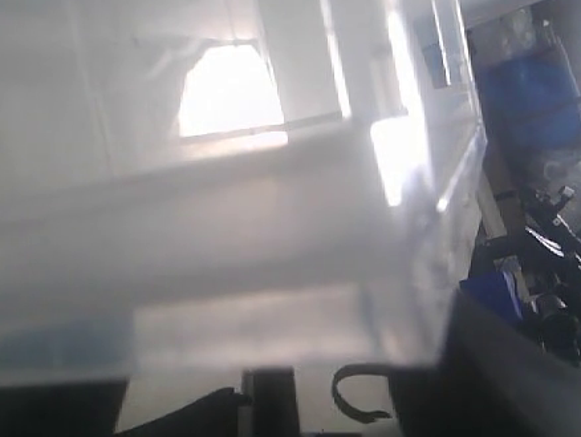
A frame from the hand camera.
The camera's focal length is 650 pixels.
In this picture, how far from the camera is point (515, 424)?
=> About 7.2 cm.
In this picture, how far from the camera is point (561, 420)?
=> About 6.8 cm.
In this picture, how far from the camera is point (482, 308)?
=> About 9.7 cm.
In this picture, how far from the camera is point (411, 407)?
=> About 11.2 cm.
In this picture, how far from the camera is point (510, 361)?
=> About 8.3 cm.
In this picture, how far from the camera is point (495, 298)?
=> About 85.8 cm.
